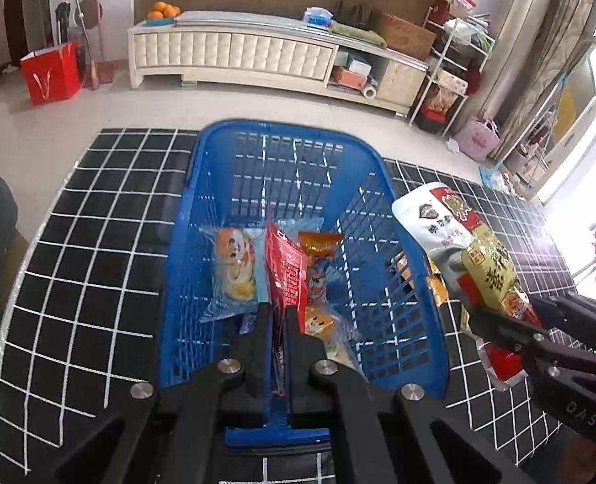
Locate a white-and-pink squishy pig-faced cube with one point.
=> can't see any white-and-pink squishy pig-faced cube
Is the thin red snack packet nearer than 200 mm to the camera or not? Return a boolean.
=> true
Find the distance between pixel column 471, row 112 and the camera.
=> approximately 1457 mm
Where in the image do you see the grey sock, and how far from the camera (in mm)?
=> grey sock not found
